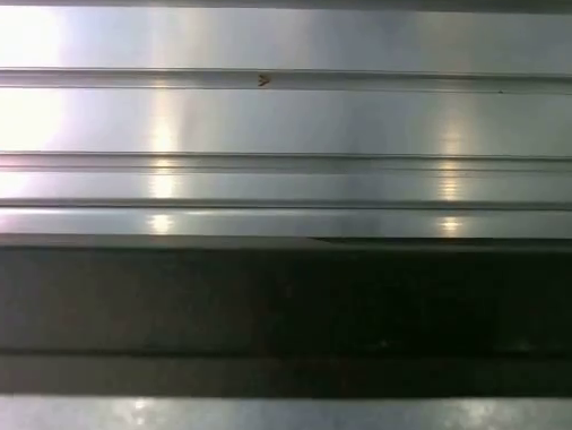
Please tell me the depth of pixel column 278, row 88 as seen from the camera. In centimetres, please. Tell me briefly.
Roughly 21.5 cm.
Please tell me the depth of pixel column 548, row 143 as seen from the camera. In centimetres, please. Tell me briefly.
Roughly 21.5 cm.
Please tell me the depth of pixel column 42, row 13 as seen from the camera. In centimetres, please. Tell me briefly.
Roughly 21.1 cm.
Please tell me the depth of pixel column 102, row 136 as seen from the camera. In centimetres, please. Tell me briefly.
Roughly 21.3 cm.
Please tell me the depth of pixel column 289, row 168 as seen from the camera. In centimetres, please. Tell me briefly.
Roughly 21.6 cm.
